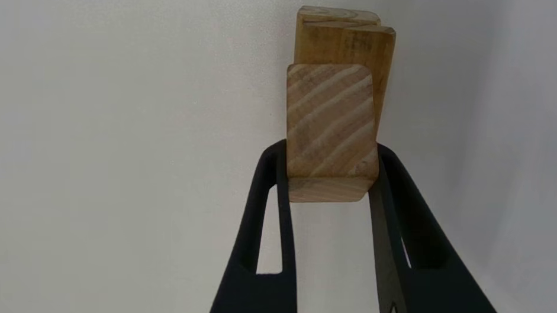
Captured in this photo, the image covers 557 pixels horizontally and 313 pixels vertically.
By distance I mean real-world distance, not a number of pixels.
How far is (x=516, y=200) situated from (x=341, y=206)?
8.5 centimetres

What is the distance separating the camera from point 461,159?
17.2 cm

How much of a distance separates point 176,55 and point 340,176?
0.343ft

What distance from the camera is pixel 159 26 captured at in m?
0.169

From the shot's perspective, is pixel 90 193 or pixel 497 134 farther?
pixel 90 193

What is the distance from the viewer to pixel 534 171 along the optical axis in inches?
6.62

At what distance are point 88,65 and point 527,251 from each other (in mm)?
235

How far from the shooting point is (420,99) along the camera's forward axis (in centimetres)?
16.3

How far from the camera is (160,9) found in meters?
0.166

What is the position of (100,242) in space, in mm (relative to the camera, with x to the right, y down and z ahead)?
(-106, 52, 233)

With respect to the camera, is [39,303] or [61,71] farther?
[39,303]

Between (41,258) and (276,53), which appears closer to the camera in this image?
(276,53)

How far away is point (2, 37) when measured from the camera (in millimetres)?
184

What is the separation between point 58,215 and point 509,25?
248 mm

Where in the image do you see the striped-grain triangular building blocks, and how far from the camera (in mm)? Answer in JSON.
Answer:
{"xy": [331, 120], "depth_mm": 111}

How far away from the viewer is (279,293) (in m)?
0.075

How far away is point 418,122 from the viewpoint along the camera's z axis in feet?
0.551

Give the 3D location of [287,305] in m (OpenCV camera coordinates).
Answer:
(0.002, 0.029, 0.073)
